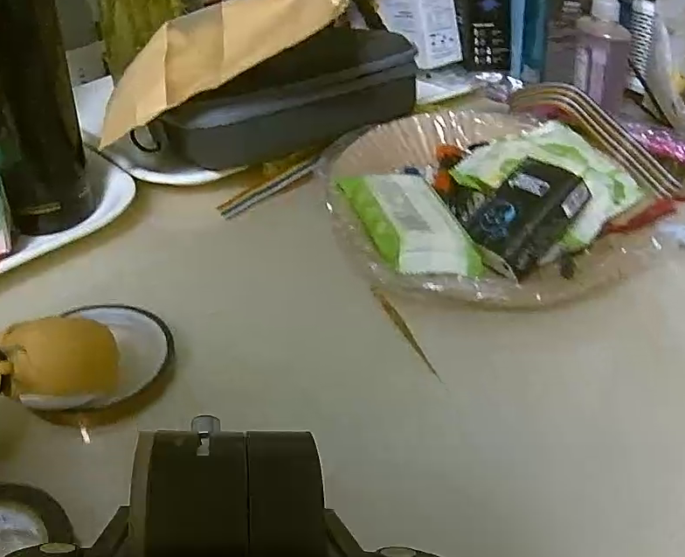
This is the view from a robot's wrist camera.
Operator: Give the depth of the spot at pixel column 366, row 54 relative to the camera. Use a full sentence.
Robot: The camera's distance to the spot at pixel column 366, row 54 comes out to 0.489 m.
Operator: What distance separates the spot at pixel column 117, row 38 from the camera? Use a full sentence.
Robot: The camera is separated from the spot at pixel column 117, row 38 by 0.602 m.
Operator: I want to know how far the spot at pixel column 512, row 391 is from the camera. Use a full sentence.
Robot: Measured from the camera, the spot at pixel column 512, row 391 is 0.323 m away.
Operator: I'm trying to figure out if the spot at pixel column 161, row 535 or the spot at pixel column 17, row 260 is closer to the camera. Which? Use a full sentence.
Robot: Of the spot at pixel column 161, row 535 and the spot at pixel column 17, row 260, the shallower in depth is the spot at pixel column 161, row 535.
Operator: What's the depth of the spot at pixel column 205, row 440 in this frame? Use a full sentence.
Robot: The spot at pixel column 205, row 440 is at a depth of 0.123 m.
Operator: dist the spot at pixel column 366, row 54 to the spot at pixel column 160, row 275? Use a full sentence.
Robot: The distance separating the spot at pixel column 366, row 54 and the spot at pixel column 160, row 275 is roughly 0.236 m.
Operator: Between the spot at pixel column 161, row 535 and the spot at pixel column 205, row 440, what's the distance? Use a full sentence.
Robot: distance from the spot at pixel column 161, row 535 to the spot at pixel column 205, row 440 is roughly 0.028 m
